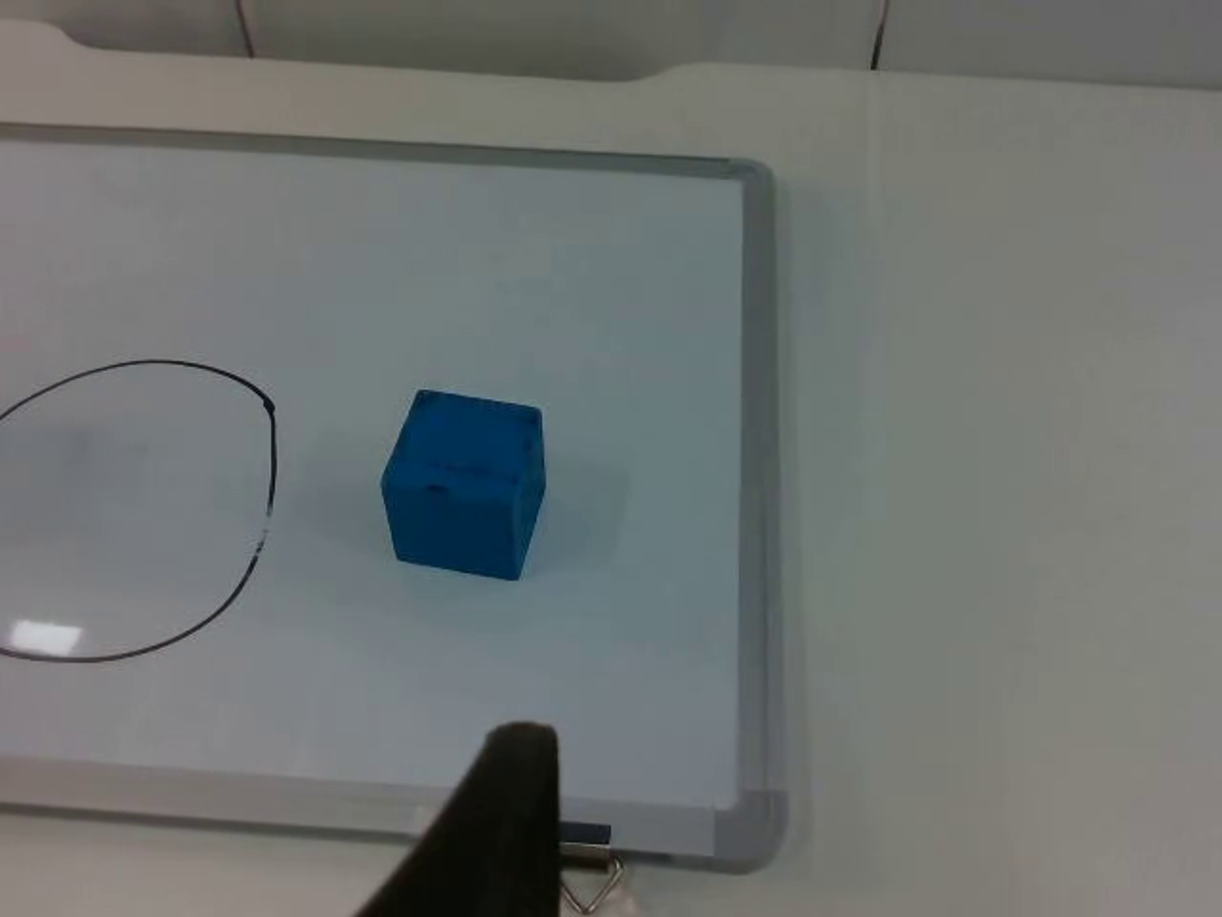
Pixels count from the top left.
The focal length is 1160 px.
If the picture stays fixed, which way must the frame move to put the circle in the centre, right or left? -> Left.
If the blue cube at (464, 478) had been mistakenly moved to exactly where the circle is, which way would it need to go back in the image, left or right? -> Right.
